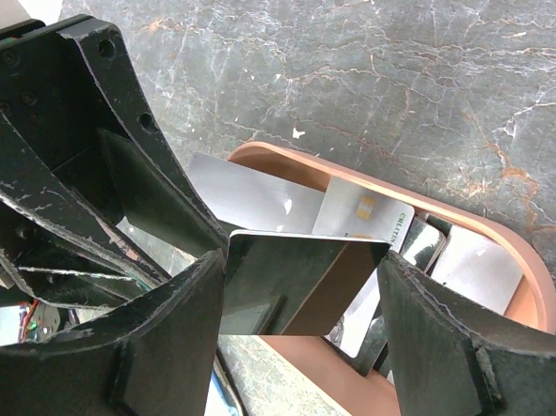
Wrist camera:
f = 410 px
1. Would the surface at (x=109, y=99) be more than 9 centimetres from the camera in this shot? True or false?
true
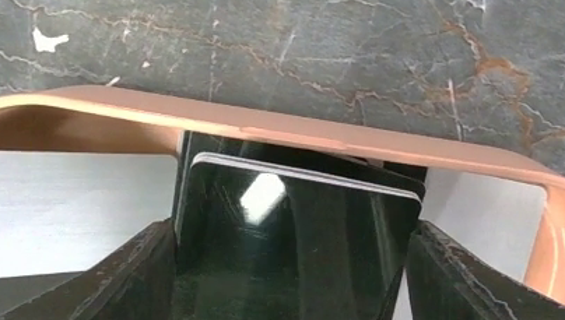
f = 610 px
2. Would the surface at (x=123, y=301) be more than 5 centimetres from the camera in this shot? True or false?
true
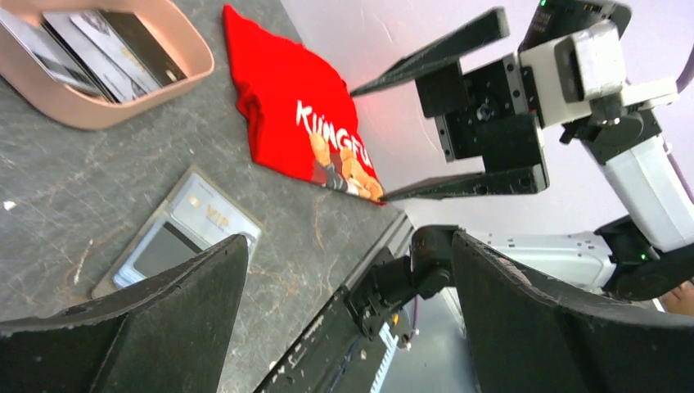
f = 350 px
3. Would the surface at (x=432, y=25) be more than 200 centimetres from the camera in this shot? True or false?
false
